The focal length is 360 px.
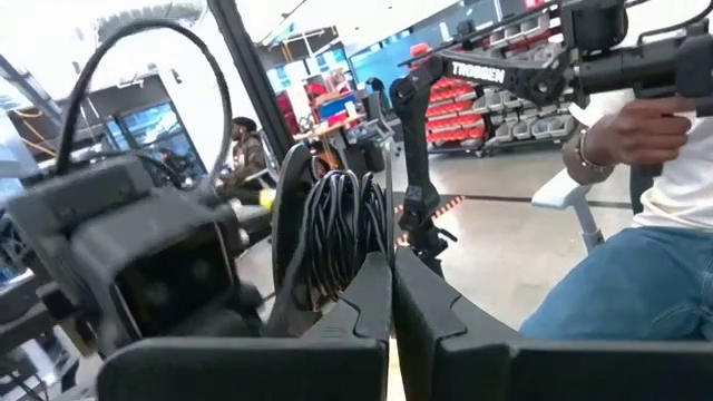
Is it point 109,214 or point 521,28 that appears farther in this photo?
point 521,28

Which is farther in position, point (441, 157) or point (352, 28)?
point (352, 28)

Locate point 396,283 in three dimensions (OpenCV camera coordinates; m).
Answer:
(0.009, 0.019, 0.085)

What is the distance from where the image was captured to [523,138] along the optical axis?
11.280ft

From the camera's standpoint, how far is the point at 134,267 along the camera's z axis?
0.148 metres

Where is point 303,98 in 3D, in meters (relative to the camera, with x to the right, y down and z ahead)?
(-0.831, -1.571, 5.369)

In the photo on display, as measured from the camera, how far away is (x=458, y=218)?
2830 mm

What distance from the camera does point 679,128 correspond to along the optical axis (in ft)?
1.241

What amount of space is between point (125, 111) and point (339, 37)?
3.062 meters

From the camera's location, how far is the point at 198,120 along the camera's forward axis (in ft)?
16.005

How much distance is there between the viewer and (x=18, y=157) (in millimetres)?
1112

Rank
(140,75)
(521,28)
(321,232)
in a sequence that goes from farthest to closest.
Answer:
(140,75)
(521,28)
(321,232)

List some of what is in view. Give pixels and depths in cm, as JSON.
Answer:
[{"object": "person", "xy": [646, 212], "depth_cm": 80.8}]

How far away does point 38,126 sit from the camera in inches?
158.83

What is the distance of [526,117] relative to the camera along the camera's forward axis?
11.558ft

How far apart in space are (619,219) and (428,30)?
3627mm

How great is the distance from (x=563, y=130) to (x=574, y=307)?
2.915 m

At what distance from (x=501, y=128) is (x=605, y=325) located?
10.938 ft
